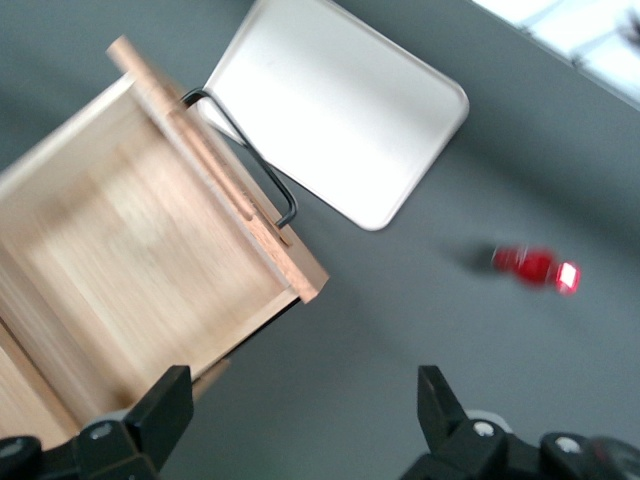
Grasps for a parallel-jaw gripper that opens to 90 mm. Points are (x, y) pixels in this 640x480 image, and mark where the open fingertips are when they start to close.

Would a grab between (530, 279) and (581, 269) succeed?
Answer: Yes

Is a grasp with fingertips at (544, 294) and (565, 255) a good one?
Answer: Yes

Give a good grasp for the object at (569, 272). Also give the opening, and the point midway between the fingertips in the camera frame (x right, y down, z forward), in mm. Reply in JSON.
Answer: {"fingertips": [[542, 293], [556, 252]], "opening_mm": 54, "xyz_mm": [278, 40, 474]}

